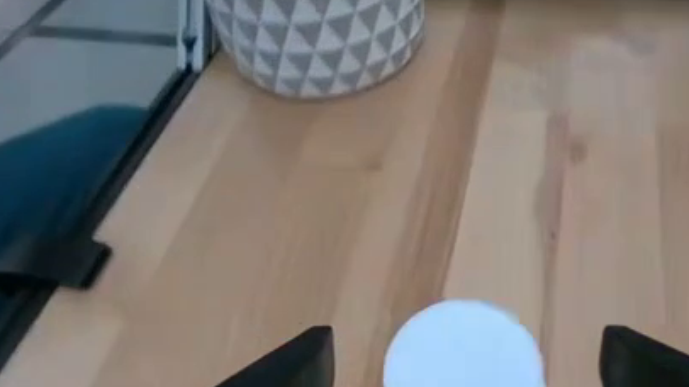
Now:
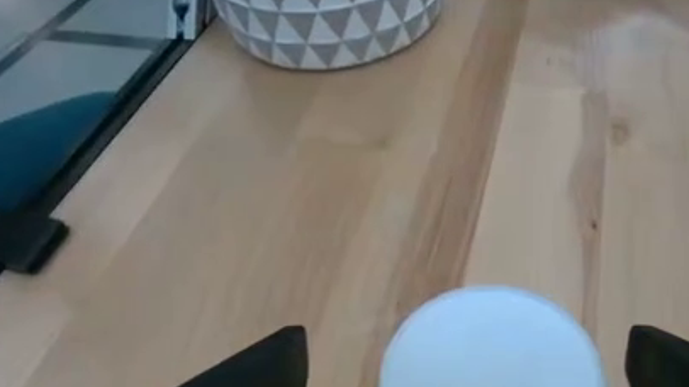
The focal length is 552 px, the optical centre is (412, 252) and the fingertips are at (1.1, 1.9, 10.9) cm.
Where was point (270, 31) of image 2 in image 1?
[273, 66]
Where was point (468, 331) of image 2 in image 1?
[447, 338]
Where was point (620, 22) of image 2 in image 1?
[580, 47]
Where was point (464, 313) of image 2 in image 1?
[443, 324]
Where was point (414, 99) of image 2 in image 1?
[401, 124]
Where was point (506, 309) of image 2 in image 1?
[474, 320]
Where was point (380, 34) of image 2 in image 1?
[370, 67]
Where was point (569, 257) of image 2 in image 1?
[533, 265]
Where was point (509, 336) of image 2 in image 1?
[476, 341]
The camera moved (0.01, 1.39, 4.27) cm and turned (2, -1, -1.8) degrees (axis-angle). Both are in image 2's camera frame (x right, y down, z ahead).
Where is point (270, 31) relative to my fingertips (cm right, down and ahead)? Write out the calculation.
Match in image 1: (273, 66)
Lens distortion: small
Corrected for the turn = (273, 66) rotated by (-2, 1, 1.8) degrees = (290, 84)
Parallax in y = 84 - 31 = 53 px
Pixels from centre = 84 - 252 = -168 px
Depth = (focal length * move down - pixels from centre * move ahead) / parallax = (552 * 1.39 - (-168) * 4.27) / 53 = (767.28 - (-717.36)) / 53 = 1484.64 / 53 = 28.0 cm
Right of the camera = (x - centre x) * depth / focal length = (270 - 412) * 28.0 / 552 = -7.2 cm
Down from the camera = (y - centre y) * depth / focal length = (31 - 252) * 28.0 / 552 = -11.2 cm
Offset = (right, down, depth) - fingertips = (-7.2, -11.2, 28.0) - (1.1, 1.9, 10.9) = (-8.3, -13.1, 17.1) cm
Would the fingertips close on that exact spot? no
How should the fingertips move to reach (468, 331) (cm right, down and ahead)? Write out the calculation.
Match in image 1: (447, 338)
Lens distortion: small
Corrected for the turn = (447, 338) rotated by (-2, 1, 1.8) degrees = (454, 359)
Parallax in y = 359 - 331 = 28 px
Pixels from centre = 359 - 252 = 107 px
Depth = (focal length * move down - pixels from centre * move ahead) / parallax = (552 * 1.39 - 107 * 4.27) / 28 = (767.28 - 456.89) / 28 = 310.39 / 28 = 11.1 cm
Right of the camera = (x - centre x) * depth / focal length = (468 - 412) * 11.1 / 552 = 1.1 cm
Down from the camera = (y - centre y) * depth / focal length = (331 - 252) * 11.1 / 552 = 1.6 cm
Offset = (right, down, depth) - fingertips = (1.1, 1.6, 11.1) - (1.1, 1.9, 10.9) = (0.0, -0.3, 0.2) cm
Would the fingertips close on that exact spot? yes
